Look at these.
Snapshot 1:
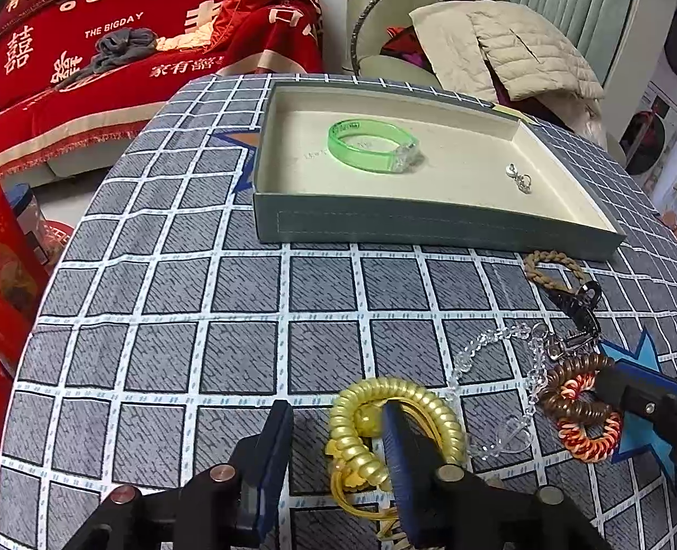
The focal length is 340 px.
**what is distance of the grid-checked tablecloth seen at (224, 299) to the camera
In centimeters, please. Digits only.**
16.5

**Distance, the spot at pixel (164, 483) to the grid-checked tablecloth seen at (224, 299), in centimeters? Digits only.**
9.4

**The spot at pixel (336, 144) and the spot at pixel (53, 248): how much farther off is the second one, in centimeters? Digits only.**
15.6

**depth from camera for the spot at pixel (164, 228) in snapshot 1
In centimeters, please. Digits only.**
19.6

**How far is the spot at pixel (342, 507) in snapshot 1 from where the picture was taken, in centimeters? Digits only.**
10.5

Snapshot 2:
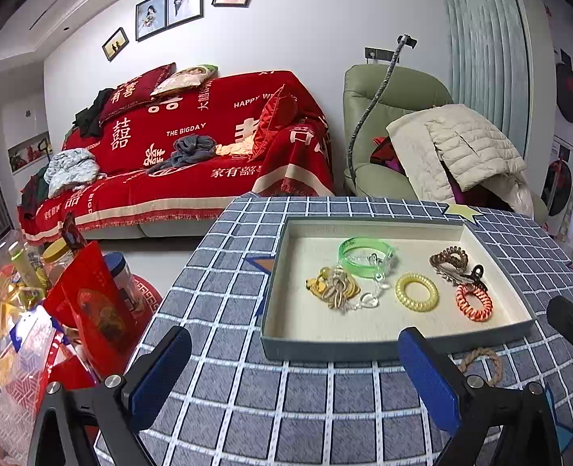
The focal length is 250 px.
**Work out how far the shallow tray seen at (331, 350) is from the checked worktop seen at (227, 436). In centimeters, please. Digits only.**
11.1

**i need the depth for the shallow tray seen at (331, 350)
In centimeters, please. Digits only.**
18.0

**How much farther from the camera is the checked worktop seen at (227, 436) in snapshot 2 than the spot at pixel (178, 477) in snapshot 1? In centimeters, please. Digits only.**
3.1

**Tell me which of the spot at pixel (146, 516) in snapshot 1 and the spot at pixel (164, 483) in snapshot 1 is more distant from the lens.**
spot at pixel (164, 483) in snapshot 1

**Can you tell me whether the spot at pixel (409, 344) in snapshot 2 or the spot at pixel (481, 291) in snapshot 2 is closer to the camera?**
spot at pixel (409, 344) in snapshot 2

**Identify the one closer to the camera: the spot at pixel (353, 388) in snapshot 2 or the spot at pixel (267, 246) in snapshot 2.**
spot at pixel (353, 388) in snapshot 2

